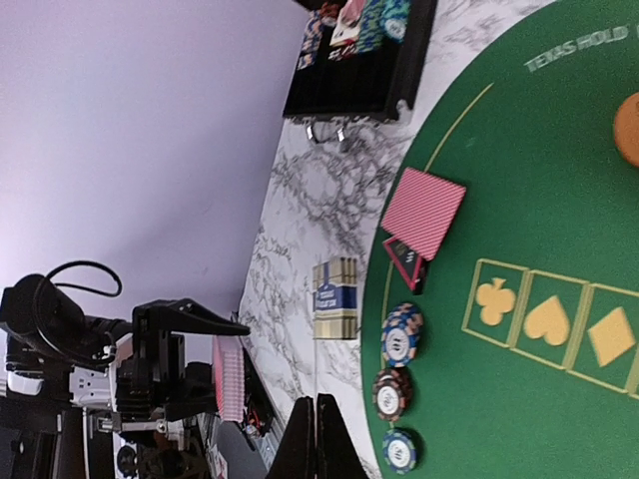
Give me the range from the camera to the spot at pixel 422,58. Answer in mm. No need to be exact.
312 millimeters.
Is the separation between the spot at pixel 417,360 and the camera under 190 millimeters? Yes or no?
No.
quick q: the spot at pixel 552,158 farther from cam than the spot at pixel 74,81? Yes or no?
No.
Does the spot at pixel 124,381 sit beyond the 100 millimeters mark from the camera? Yes or no?
Yes.
Is the spot at pixel 534,412 less than 400 millimeters from the camera? Yes or no?
Yes.
Find the depth of the spot at pixel 184,92. Answer in mm. No need to be exact.
582 millimeters.
